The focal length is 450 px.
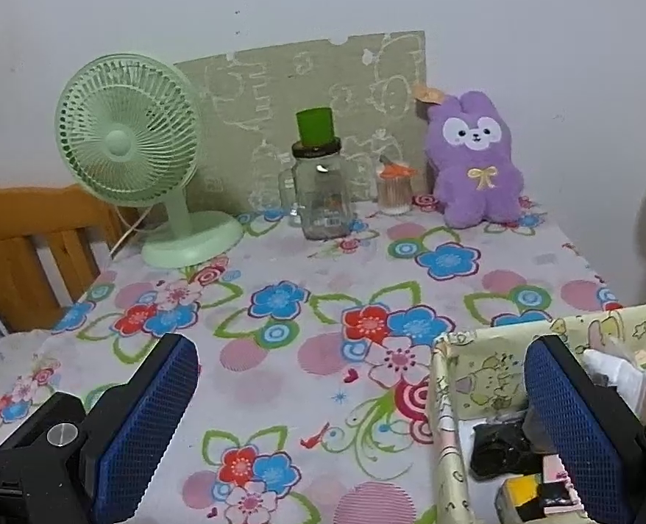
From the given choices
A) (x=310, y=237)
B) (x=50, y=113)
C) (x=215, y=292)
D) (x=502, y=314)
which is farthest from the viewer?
(x=50, y=113)

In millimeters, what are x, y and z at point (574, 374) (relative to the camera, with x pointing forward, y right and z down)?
(88, 55, 26)

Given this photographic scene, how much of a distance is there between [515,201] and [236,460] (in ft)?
1.70

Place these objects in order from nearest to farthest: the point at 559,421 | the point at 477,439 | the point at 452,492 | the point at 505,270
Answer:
the point at 559,421 → the point at 452,492 → the point at 477,439 → the point at 505,270

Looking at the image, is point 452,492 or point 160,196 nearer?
point 452,492

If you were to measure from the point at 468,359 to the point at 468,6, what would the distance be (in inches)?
23.13

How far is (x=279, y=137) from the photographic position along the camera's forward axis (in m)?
0.75

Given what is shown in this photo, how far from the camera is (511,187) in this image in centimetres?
61.9

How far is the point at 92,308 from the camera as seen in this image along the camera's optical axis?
0.59 meters

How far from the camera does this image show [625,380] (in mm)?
234

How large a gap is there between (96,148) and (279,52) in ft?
1.09

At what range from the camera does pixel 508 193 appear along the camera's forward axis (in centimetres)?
61.8

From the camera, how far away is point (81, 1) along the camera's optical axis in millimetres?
635

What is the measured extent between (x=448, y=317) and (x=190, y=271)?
37.6 cm

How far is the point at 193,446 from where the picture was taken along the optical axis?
36.5 centimetres

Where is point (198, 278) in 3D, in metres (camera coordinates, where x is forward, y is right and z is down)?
(0.631, -0.178, 0.025)

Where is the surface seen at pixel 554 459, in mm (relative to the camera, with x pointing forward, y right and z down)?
(245, 144, 131)

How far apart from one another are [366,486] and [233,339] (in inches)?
9.43

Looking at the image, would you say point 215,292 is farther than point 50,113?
No

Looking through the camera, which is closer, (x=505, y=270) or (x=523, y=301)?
(x=523, y=301)

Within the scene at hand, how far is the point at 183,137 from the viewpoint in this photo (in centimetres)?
54.8

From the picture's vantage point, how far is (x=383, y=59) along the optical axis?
67.4 cm

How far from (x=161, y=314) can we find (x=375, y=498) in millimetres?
369
